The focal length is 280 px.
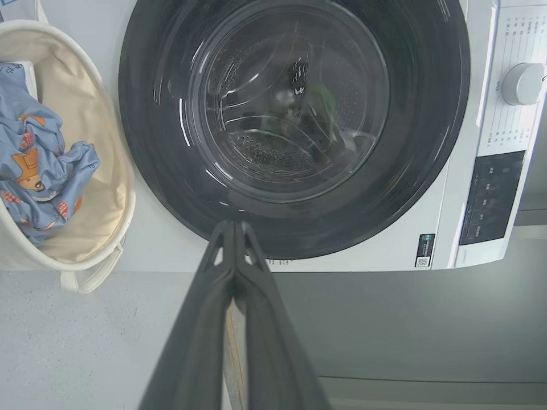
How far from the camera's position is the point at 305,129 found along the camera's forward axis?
0.486m

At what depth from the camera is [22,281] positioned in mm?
464

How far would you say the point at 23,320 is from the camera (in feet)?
1.494

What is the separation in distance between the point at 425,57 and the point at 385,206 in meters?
0.214

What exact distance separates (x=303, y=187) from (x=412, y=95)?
208mm

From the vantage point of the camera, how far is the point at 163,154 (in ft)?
1.500

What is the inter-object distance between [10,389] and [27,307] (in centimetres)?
14.4

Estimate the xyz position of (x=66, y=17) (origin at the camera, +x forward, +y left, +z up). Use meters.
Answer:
(0.409, 0.326, 0.300)

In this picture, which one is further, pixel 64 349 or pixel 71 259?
pixel 64 349

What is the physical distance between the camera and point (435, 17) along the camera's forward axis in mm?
363

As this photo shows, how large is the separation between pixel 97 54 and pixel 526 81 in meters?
0.634

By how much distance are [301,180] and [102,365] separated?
686 millimetres

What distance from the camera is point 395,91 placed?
0.425 metres

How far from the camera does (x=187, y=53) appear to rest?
43.2 centimetres

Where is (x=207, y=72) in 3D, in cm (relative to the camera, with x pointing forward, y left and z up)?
(46.9, 11.0, 22.3)

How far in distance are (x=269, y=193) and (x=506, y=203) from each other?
386 mm

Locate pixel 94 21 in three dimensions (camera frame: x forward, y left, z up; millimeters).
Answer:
(410, 277, 289)

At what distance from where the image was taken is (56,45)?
0.356 m

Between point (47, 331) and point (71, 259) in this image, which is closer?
point (71, 259)

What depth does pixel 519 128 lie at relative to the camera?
438 millimetres
